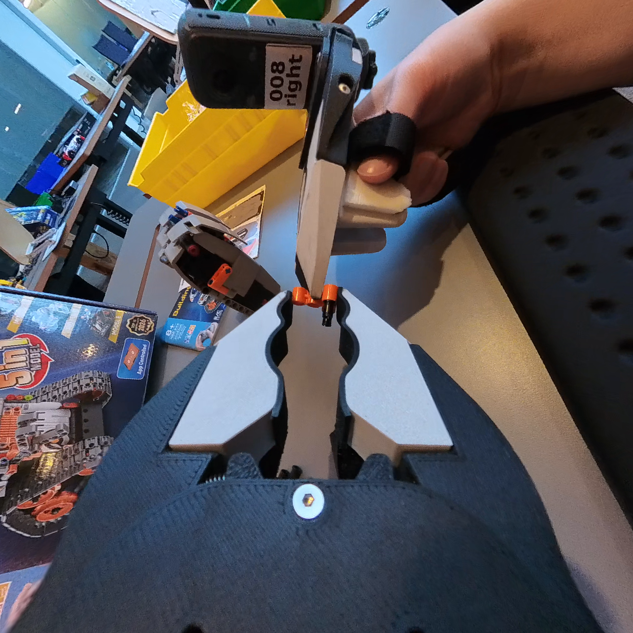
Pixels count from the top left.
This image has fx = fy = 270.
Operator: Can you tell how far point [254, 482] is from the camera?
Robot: 53 mm
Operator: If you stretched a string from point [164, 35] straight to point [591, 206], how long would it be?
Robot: 1254 mm
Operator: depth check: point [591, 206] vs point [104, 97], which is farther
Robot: point [104, 97]
